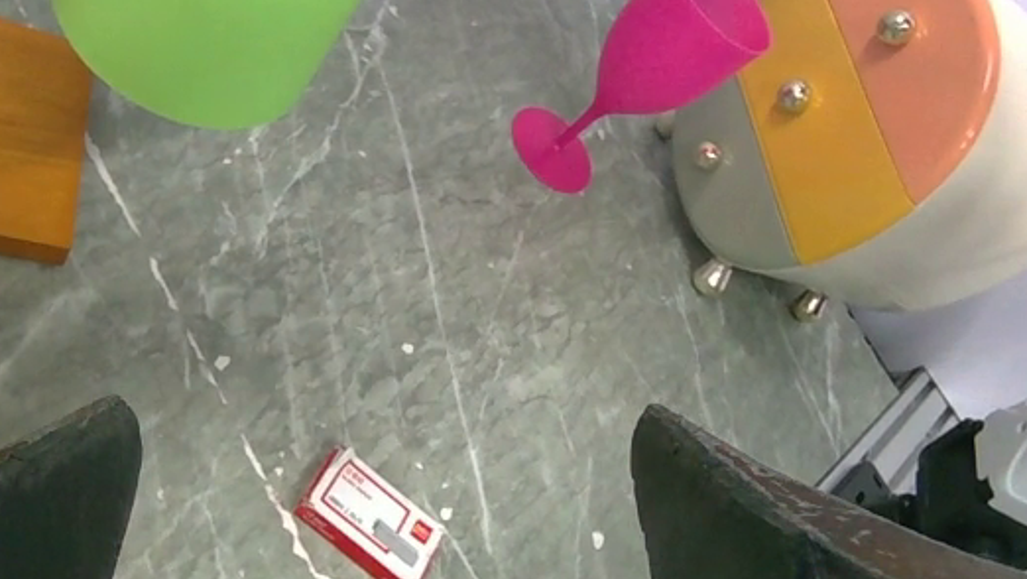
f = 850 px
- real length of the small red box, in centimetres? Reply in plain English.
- I'd put the small red box at 7.1cm.
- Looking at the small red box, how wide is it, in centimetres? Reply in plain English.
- 3.9cm or so.
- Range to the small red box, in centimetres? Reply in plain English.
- 40.7cm or so.
